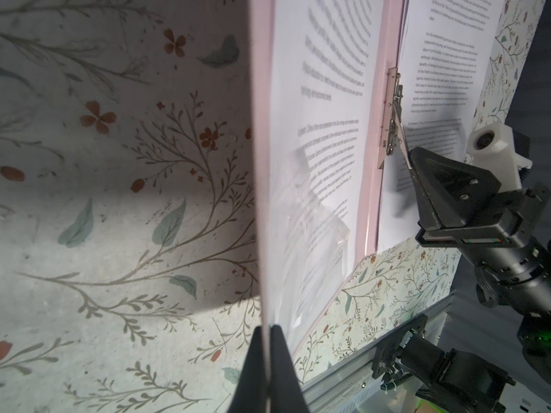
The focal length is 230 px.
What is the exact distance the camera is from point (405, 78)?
9.76 inches

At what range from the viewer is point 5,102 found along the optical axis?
0.09 m

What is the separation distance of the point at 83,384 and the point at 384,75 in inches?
12.82

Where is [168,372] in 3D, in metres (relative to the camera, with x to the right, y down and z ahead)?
(-0.081, 0.118, 0.173)

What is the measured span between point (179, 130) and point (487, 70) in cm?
52.4

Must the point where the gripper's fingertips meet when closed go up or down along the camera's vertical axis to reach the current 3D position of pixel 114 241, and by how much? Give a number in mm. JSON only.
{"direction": "up", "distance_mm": 32}

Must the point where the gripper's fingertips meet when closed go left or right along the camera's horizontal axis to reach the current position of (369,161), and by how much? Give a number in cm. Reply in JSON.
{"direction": "right", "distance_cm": 10.3}

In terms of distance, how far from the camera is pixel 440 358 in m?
0.42

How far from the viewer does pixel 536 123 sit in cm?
56.1

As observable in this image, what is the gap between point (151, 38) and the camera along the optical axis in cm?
11.5

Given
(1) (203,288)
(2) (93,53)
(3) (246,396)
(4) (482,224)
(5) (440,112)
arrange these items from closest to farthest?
(3) (246,396)
(2) (93,53)
(1) (203,288)
(4) (482,224)
(5) (440,112)

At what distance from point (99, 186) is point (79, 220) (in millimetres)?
19

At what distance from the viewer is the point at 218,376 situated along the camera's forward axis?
205mm

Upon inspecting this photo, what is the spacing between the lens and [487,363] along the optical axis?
38.5 cm

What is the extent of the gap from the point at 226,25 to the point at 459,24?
0.31 metres

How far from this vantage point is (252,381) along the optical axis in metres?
0.07

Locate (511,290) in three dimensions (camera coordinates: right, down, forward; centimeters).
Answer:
(23.9, 8.0, 24.6)

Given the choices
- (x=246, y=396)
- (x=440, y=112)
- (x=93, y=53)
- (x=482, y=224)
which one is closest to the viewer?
(x=246, y=396)

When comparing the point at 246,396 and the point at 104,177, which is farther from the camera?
the point at 104,177

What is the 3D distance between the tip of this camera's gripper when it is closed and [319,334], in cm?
22.6

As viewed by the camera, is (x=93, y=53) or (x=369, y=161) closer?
(x=93, y=53)

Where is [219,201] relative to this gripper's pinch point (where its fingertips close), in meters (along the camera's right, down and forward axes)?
(-0.035, -0.054, 0.067)

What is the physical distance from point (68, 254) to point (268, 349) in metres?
0.12

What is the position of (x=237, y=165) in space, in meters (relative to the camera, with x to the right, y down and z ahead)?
(-0.027, -0.027, 0.163)

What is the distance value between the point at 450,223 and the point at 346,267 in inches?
4.32

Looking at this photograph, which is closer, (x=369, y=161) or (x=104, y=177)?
(x=104, y=177)

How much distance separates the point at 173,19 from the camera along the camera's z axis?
0.12 m
